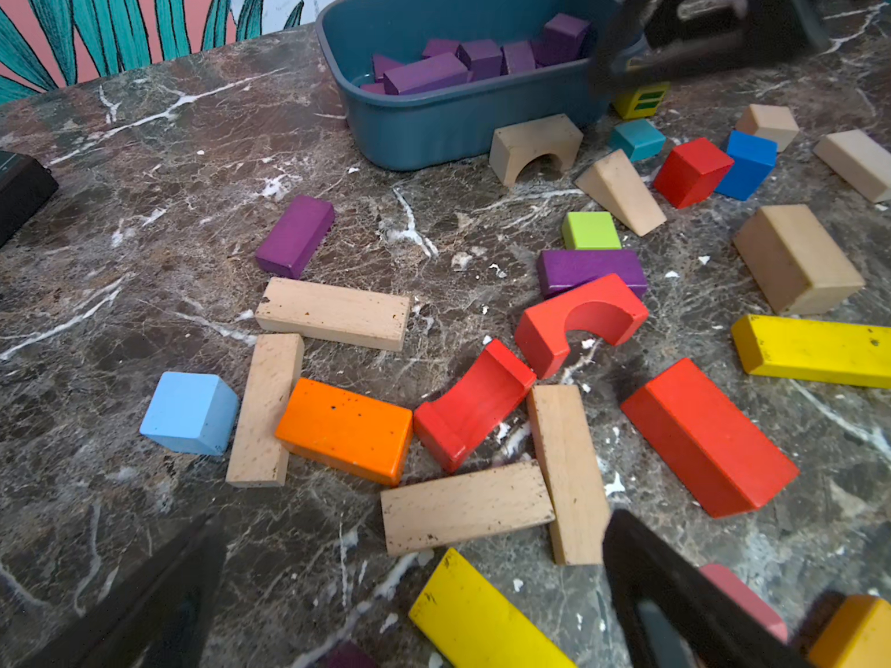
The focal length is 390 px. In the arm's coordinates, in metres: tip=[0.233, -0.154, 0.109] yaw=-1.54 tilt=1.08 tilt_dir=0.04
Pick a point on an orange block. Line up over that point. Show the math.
Orange block: pixel (353, 432)
Where the gripper would land: (414, 564)
Gap right in the picture ~ -0.028 m
Gap up in the picture ~ 0.047 m
Picture right, in the arm's axes = (cos(yaw), sin(yaw)) = (cos(-1.54), sin(-1.54)) = (0.031, -1.000)
Picture up, in the arm's axes = (-sin(yaw), cos(yaw)) = (1.000, 0.031)
Move = gap right * picture right + gap up * picture up = -0.028 * (0.031, -1.000) + 0.047 * (1.000, 0.031) = (0.046, 0.029) m
Goal = tip + move = (0.233, -0.154) + (0.046, 0.029) = (0.279, -0.125) m
Distance to move = sqrt(0.046**2 + 0.029**2) = 0.054 m
Lined up before the move (within 0.02 m)? 0.054 >= 0.02, so no
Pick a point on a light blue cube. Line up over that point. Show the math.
Light blue cube: pixel (195, 403)
Where the gripper would land: (414, 564)
Gap right in the picture ~ -0.104 m
Gap up in the picture ~ 0.059 m
Picture right, in the arm's axes = (cos(yaw), sin(yaw)) = (cos(-1.54), sin(-1.54)) = (0.031, -1.000)
Picture up, in the arm's axes = (-sin(yaw), cos(yaw)) = (1.000, 0.031)
Move = gap right * picture right + gap up * picture up = -0.104 * (0.031, -1.000) + 0.059 * (1.000, 0.031) = (0.056, 0.106) m
Goal = tip + move = (0.233, -0.154) + (0.056, 0.106) = (0.289, -0.048) m
Distance to move = sqrt(0.056**2 + 0.106**2) = 0.120 m
Lined up before the move (within 0.02 m)? 0.120 >= 0.02, so no
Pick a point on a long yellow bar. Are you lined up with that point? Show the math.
Long yellow bar: pixel (793, 348)
Where the gripper would land: (414, 564)
Gap right in the picture ~ 0.205 m
Gap up in the picture ~ 0.093 m
Picture right, in the arm's axes = (cos(yaw), sin(yaw)) = (cos(-1.54), sin(-1.54)) = (0.031, -1.000)
Picture up, in the arm's axes = (-sin(yaw), cos(yaw)) = (1.000, 0.031)
Move = gap right * picture right + gap up * picture up = 0.205 * (0.031, -1.000) + 0.093 * (1.000, 0.031) = (0.099, -0.202) m
Goal = tip + move = (0.233, -0.154) + (0.099, -0.202) = (0.332, -0.356) m
Distance to move = sqrt(0.099**2 + (-0.202)**2) = 0.225 m
Lined up (within 0.02 m)? 0.225 >= 0.02, so no
